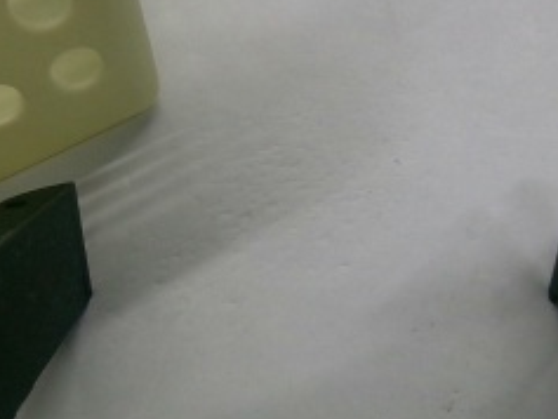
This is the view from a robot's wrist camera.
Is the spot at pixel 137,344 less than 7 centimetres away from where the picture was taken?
nope
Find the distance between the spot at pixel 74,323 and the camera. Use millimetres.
95 millimetres or so.
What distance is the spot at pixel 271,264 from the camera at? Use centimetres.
Roughly 10.0 centimetres from the viewpoint.
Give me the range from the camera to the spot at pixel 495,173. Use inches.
The camera is 4.3 inches from the spot at pixel 495,173.
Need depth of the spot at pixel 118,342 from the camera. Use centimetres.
Somewhere near 9.3 centimetres.
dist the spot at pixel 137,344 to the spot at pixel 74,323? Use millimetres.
I'd say 13 millimetres.
